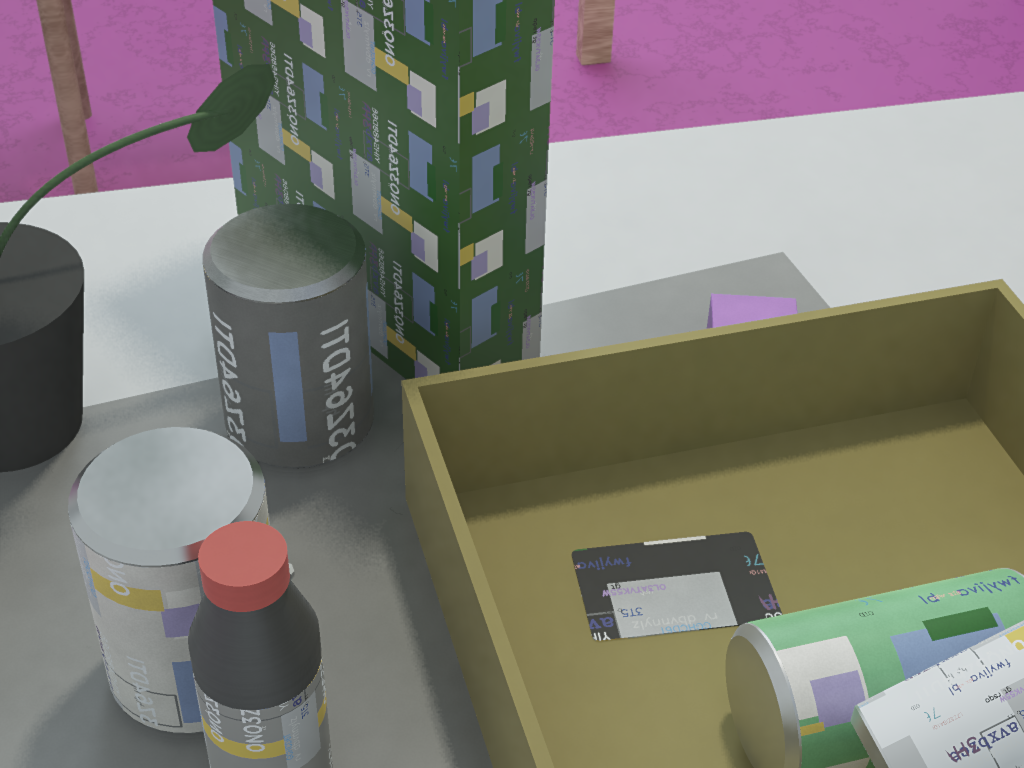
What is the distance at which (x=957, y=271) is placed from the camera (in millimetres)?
891

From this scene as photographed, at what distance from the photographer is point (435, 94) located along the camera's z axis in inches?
26.55

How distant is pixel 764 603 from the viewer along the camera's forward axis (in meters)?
0.69

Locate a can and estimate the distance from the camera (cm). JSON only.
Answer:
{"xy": [291, 333], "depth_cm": 69.8}

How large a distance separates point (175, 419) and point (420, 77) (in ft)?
0.74

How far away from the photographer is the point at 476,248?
72.3cm

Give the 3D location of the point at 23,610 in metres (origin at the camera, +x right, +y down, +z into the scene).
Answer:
(-0.216, 0.100, 0.689)

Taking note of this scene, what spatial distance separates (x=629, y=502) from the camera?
0.74 metres

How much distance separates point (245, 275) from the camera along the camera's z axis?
694 millimetres

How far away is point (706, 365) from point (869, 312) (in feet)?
0.27

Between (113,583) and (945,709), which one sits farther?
(113,583)

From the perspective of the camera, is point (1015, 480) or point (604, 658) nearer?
point (604, 658)

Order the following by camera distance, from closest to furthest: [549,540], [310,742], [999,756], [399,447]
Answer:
[999,756] < [310,742] < [549,540] < [399,447]

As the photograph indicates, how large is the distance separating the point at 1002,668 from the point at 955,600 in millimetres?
80

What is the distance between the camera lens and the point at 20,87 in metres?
2.29

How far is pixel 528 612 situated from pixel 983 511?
227 mm

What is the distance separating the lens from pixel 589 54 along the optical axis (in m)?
2.35

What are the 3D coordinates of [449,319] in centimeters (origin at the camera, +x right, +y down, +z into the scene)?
(-3.0, -3.1, 74.9)
